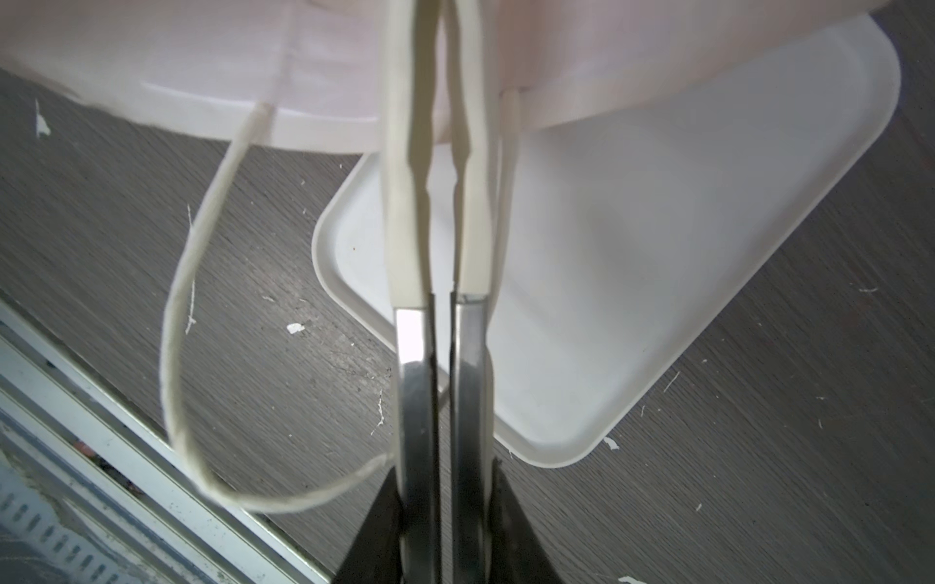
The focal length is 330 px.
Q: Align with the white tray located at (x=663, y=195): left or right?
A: Horizontally, the white tray located at (x=663, y=195) is offset from the gripper to the right.
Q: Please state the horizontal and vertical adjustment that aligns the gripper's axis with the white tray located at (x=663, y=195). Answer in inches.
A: The in-plane displacement from the gripper axis to the white tray located at (x=663, y=195) amounts to 5.4 inches right and 1.9 inches up.
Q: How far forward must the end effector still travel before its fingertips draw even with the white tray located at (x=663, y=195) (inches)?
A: The axial distance from the jaws to the white tray located at (x=663, y=195) is 5.7 inches.
